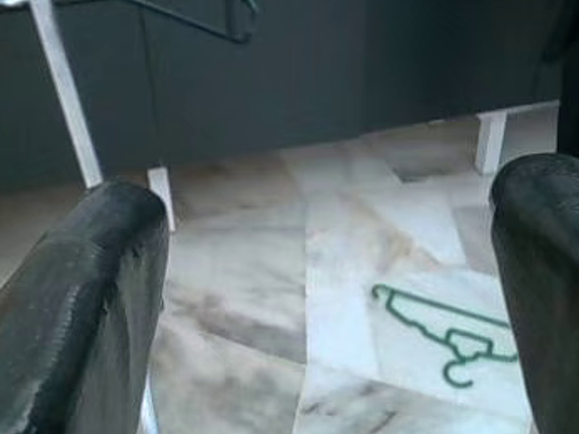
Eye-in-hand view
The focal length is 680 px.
Q1. Estimate how far from the lens point (464, 424) is.
A1. I'd say 1.03 m.

Q2. Point (154, 284) vs point (367, 272): is the first one farther from the camera?
A2. no

Q3. How far is point (186, 289) from point (162, 224)?
A3. Approximately 1.18 m.

Q4. Depth estimate for point (299, 259), please.
A4. Close to 1.32 m.

Q5. How far is point (227, 274) from me, looking through this camera?
A5. That's 1.29 m.

Q6. Given point (186, 289) and point (162, 224), return the one closer to the camera.
A6. Point (162, 224) is the nearer one.

